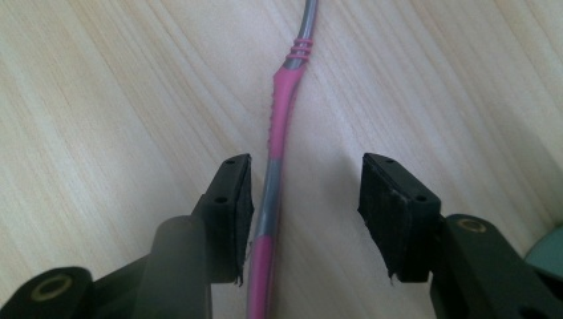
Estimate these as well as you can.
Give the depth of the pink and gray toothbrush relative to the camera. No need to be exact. approx. 12 centimetres
